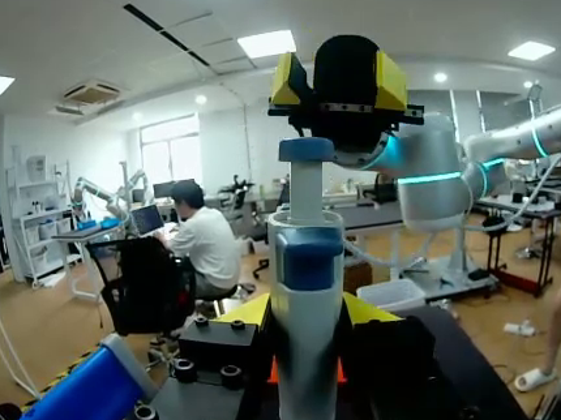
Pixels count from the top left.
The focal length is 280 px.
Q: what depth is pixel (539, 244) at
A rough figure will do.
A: 229 cm
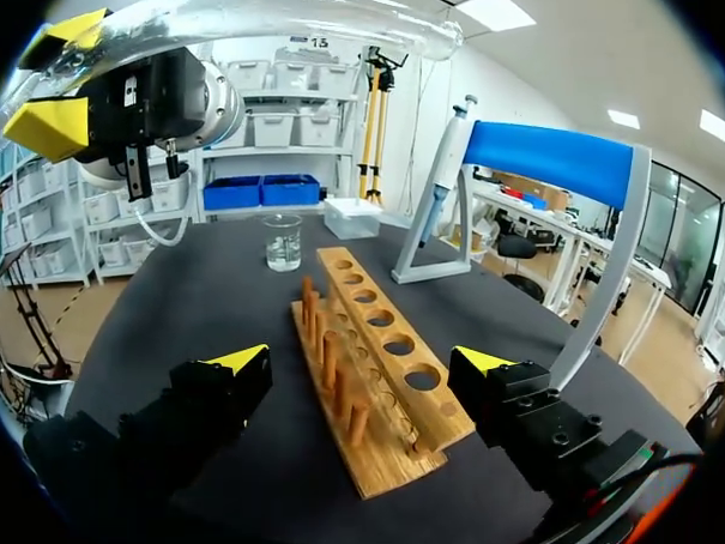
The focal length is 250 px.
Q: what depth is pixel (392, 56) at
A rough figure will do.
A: 124 cm
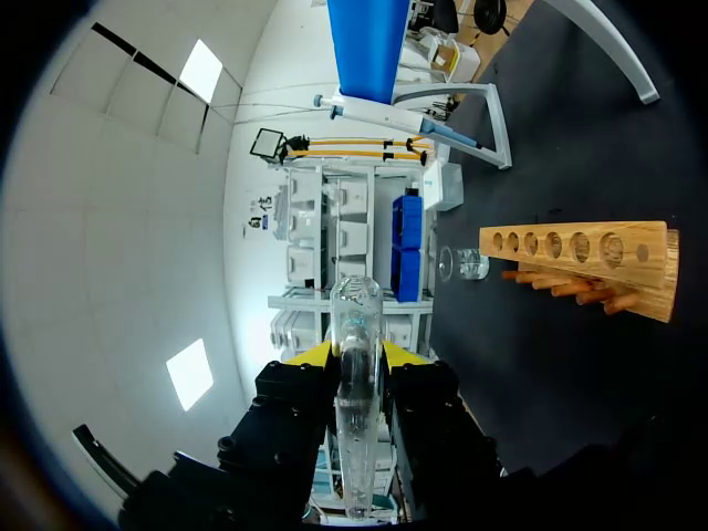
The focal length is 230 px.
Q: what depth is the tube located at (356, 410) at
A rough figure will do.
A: 11 cm
